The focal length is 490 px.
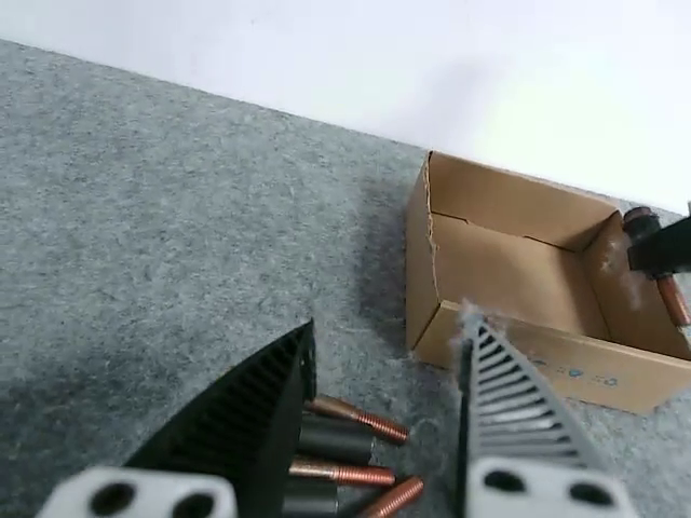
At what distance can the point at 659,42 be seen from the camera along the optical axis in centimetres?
43.4

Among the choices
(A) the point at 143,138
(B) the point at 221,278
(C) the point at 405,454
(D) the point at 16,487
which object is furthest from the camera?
(A) the point at 143,138

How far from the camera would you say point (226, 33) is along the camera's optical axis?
1.406 ft

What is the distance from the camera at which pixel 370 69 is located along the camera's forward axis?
0.449 meters

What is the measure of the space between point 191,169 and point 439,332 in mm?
211

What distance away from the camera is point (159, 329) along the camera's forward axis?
0.251 metres

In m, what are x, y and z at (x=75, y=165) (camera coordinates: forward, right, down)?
(0.322, -0.178, -0.061)

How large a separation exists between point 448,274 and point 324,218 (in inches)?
3.85

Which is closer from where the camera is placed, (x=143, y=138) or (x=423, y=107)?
(x=143, y=138)

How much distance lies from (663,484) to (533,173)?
1.076 feet

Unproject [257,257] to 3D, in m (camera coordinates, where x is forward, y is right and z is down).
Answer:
(0.305, -0.055, -0.001)

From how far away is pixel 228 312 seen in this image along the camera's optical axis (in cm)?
27.0

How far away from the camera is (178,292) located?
10.63 inches

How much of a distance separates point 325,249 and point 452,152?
0.236 metres

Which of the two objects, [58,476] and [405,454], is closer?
[58,476]

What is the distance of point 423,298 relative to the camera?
0.277 meters

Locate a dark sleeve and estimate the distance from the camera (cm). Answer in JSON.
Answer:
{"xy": [336, 440], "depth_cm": 22.1}

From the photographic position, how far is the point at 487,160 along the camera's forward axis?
0.507 m
